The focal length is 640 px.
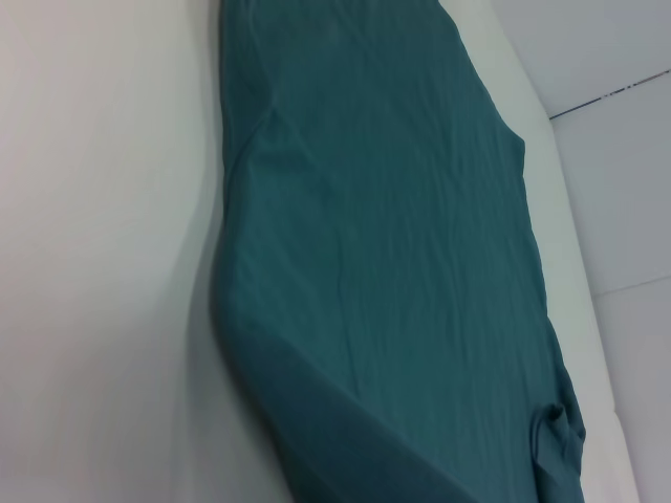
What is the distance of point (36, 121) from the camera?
192 millimetres

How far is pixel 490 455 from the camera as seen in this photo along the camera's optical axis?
42.6 centimetres

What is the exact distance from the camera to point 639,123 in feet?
3.685

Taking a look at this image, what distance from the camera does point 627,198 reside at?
3.526ft

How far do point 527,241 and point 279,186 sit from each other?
49.3 centimetres

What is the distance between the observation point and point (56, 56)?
20.7 cm

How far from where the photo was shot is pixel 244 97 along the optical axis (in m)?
0.293

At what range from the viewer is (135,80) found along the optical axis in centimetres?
23.7

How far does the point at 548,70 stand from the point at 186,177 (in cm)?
102.6

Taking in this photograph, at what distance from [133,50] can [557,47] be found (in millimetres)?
995

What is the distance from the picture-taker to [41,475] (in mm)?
161

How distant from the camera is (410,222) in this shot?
43.2cm

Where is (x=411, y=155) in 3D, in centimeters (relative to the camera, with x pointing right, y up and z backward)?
(6.2, 7.5, -47.6)

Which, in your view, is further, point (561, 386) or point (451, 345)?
point (561, 386)

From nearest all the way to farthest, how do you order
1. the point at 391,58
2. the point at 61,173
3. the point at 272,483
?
1. the point at 61,173
2. the point at 272,483
3. the point at 391,58

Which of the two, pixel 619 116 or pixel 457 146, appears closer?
pixel 457 146

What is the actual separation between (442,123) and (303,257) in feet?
1.065

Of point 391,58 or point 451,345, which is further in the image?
point 391,58

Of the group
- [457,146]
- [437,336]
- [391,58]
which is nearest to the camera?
[437,336]

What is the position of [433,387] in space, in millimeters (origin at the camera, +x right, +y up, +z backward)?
(62, -78, -381)

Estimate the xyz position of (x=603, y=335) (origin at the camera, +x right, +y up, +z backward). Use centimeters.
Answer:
(42.3, -12.3, -99.2)

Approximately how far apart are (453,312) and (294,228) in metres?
0.193

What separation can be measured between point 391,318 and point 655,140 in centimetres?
92.3
